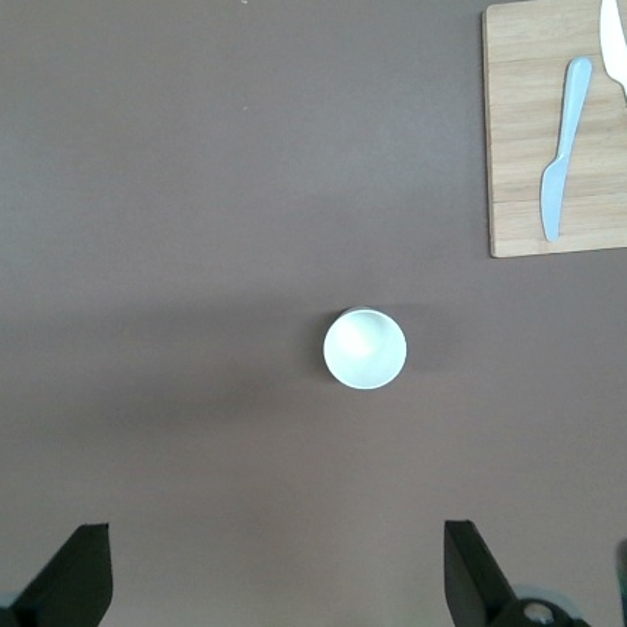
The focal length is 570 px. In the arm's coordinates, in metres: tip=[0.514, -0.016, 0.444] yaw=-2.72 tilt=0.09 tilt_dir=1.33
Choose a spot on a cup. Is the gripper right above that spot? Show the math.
Cup: pixel (364, 344)
Spot straight below the gripper: (323, 303)
Error right in the image: about 0.043 m
Error up in the image: about -0.041 m
Image right, in the arm's axes = (cos(yaw), sin(yaw)) = (cos(-2.72), sin(-2.72)) = (-0.912, -0.409)
Image up, in the arm's axes = (-sin(yaw), cos(yaw)) = (0.409, -0.912)
Move = error right * image right + error up * image up = 0.043 * (-0.912, -0.409) + (-0.041) * (0.409, -0.912) = (-0.056, 0.020) m
Goal = tip + move = (0.514, -0.016) + (-0.056, 0.020) = (0.458, 0.004) m
Length of the move = sqrt((-0.056)^2 + 0.020^2) = 0.059 m
Lined up (within 0.02 m)? 0.059 >= 0.02, so no
